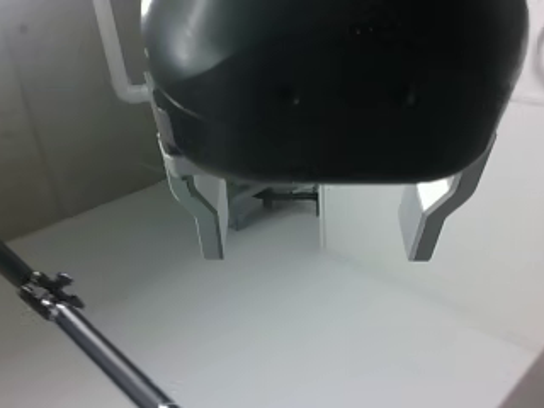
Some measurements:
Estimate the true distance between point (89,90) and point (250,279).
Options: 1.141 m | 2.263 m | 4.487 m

1.141 m

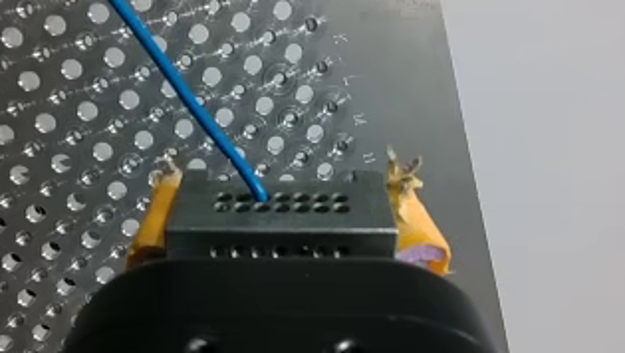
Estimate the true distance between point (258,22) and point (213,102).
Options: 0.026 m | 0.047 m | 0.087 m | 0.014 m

0.047 m

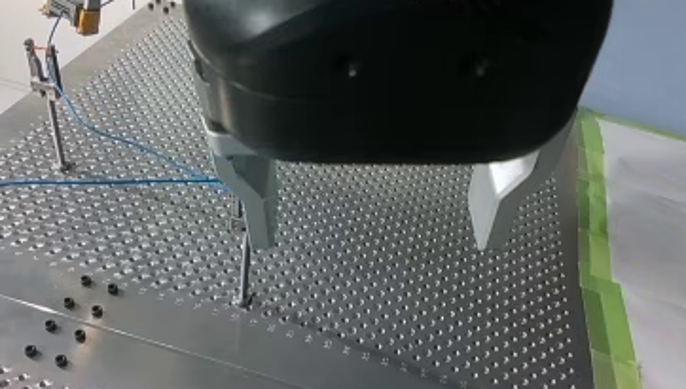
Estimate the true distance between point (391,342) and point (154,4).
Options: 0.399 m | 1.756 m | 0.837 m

0.837 m

